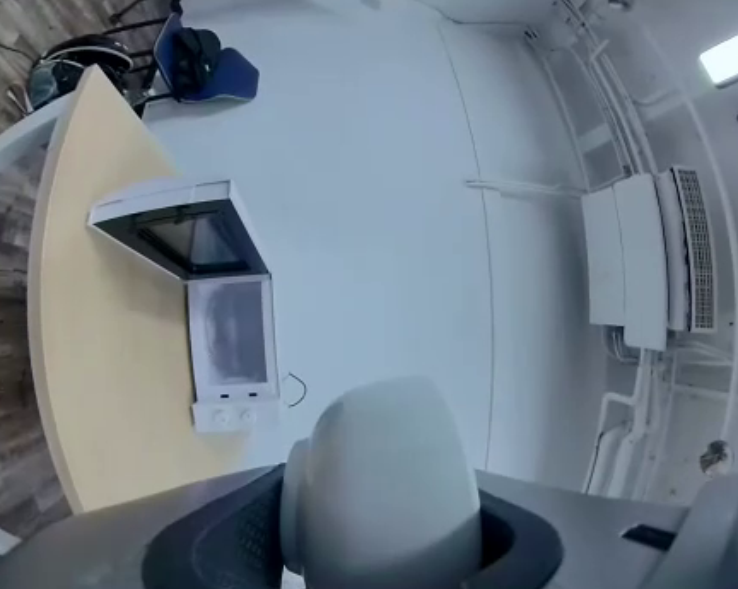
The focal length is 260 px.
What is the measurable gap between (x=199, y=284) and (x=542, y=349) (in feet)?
5.930

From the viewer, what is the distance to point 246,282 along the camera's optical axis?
626 millimetres

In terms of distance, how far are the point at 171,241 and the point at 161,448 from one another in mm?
408

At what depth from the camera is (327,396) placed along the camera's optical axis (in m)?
1.148

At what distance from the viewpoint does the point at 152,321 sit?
0.416 meters

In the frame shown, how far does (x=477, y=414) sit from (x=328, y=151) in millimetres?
1633

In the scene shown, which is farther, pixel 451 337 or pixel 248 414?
pixel 451 337

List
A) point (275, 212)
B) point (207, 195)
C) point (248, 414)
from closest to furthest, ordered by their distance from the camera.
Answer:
1. point (207, 195)
2. point (248, 414)
3. point (275, 212)

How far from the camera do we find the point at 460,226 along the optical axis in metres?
1.386

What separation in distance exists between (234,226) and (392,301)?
3.126 ft

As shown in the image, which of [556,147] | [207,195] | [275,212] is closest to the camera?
[207,195]

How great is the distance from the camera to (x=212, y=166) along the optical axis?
3.686ft

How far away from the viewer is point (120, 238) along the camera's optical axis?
316mm

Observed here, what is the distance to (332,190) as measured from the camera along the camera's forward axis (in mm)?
1244

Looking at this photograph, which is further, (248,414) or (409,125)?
(409,125)

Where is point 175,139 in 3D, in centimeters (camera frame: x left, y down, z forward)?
(99.1, -87.0, 108.5)

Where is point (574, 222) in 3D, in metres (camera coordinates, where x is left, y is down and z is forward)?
(-1.485, -0.564, 1.632)

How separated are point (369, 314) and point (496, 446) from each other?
1.148 meters

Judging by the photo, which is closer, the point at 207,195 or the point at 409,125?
the point at 207,195

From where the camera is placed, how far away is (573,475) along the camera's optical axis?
4.966 ft

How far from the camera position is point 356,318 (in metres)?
1.214

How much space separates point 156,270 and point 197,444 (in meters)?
0.458

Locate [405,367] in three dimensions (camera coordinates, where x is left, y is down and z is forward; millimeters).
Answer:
(-188, 364, 1249)
